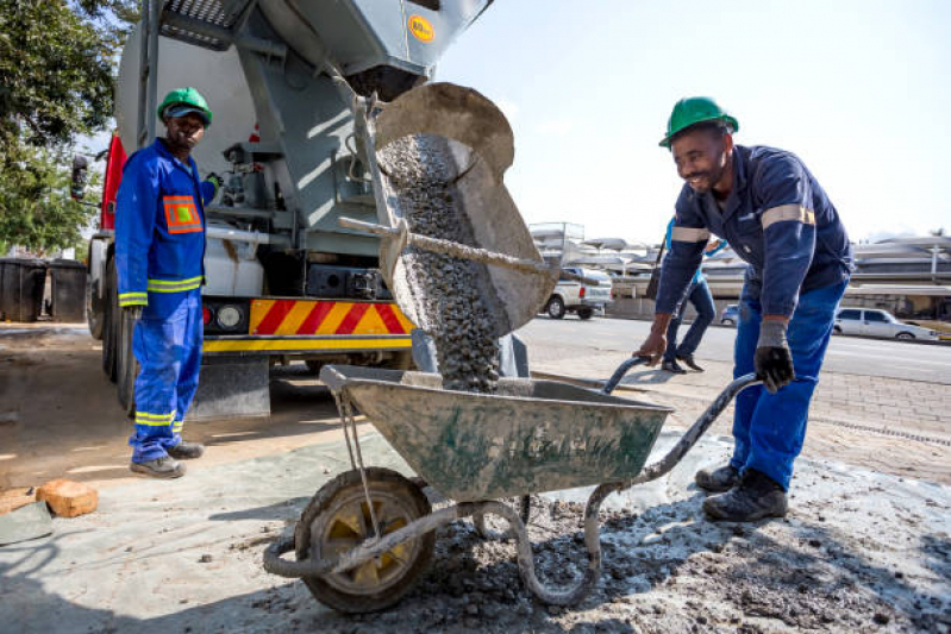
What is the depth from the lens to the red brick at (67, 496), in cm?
248.6
